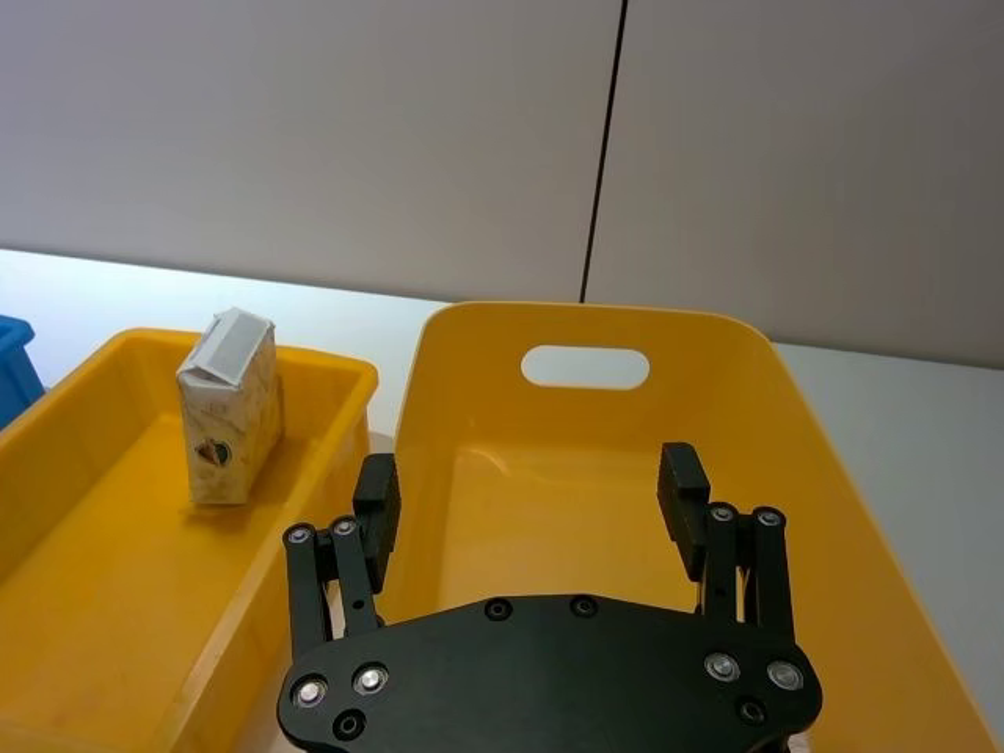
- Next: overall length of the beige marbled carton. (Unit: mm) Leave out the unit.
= 112
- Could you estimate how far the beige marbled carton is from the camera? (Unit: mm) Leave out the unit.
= 313
